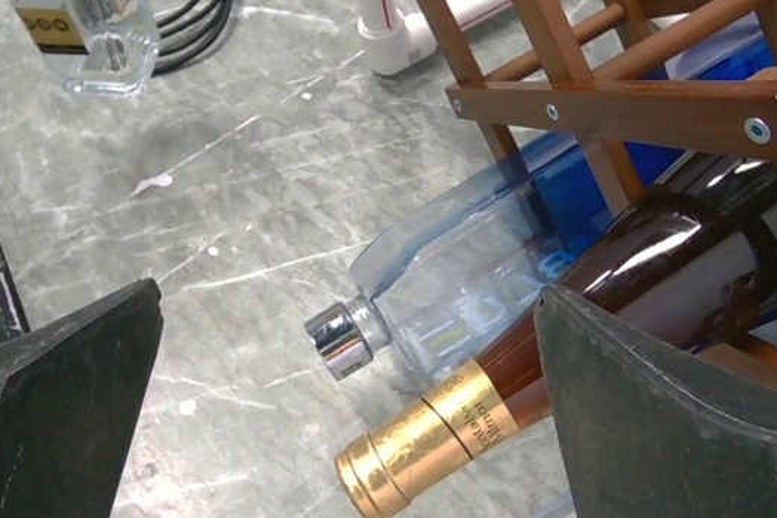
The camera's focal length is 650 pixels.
<question>If the wrist camera were aimed at the gold cap at [402, 456], which way should it pan to aim at the wine bottle at [696, 267], left or right?</question>
<answer>right</answer>
<question>From the wrist camera's view, which side of the wine bottle at [696, 267] faces away from the gripper: left or right?</question>
<answer>right</answer>
